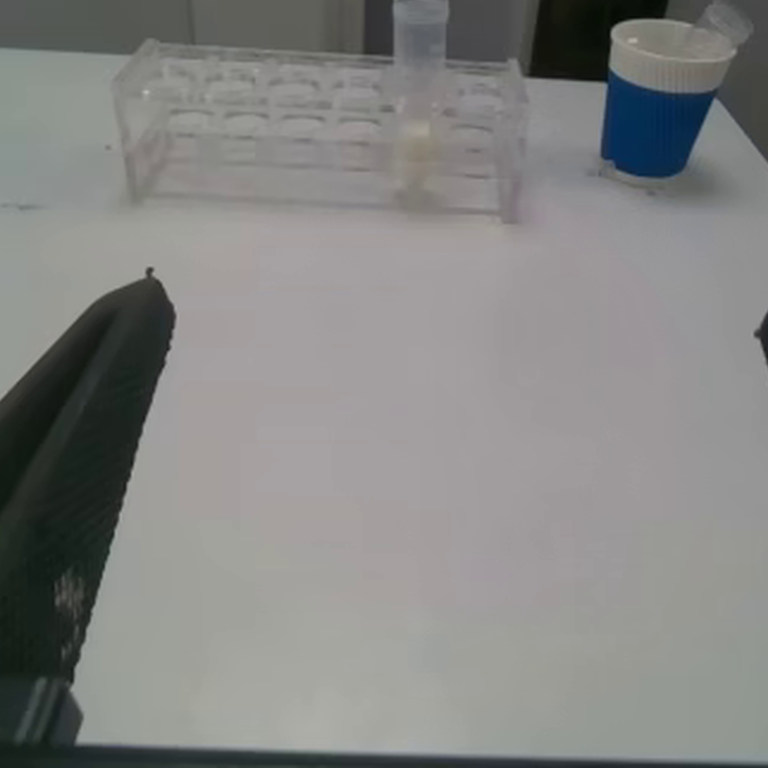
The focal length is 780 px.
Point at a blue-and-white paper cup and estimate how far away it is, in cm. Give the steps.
Location: (664, 84)
Edge pixels: (661, 177), (675, 23)
Apparent size = sqrt((675 - 661)**2 + (177 - 23)**2) = 155 px
Physical size ~ 10.1 cm
Depth = focal length * physical size / apparent size = 780 * 10.1 / 155 = 50.8 cm
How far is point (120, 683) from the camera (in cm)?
25.1
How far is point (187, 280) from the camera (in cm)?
41.7
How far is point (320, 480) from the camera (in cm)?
31.7
